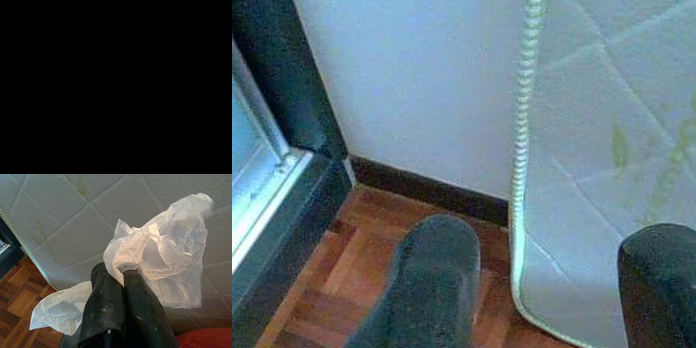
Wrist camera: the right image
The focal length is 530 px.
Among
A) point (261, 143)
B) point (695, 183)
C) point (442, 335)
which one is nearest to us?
point (442, 335)

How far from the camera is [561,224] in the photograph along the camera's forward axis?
0.504m

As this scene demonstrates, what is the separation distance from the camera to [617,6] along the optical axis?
0.304 metres

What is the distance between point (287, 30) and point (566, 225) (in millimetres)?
407

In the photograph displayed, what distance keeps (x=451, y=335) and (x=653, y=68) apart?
29.6cm

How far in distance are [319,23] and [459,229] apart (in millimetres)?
611

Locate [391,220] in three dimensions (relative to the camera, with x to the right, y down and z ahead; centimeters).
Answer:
(-11.8, 7.7, 88.8)

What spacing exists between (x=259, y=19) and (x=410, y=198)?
0.367 m

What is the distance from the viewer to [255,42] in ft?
2.243

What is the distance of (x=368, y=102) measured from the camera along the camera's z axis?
2.449 ft

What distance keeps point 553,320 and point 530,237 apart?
0.209 meters

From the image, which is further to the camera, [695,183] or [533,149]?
[533,149]

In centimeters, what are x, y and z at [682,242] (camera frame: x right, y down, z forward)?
(3.7, 1.2, 8.8)

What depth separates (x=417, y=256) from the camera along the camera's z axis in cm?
8.6

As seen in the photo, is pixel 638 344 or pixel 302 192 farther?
pixel 302 192

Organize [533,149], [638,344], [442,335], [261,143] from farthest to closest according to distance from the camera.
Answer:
[261,143], [533,149], [638,344], [442,335]

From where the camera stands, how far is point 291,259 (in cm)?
81.5

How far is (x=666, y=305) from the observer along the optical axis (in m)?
0.073

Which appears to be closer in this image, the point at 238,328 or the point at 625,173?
the point at 625,173

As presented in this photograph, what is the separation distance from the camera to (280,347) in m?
0.777

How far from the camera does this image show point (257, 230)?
780mm

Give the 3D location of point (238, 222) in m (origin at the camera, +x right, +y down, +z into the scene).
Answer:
(-0.315, 0.070, 0.783)

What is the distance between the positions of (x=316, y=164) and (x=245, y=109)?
13.6 cm
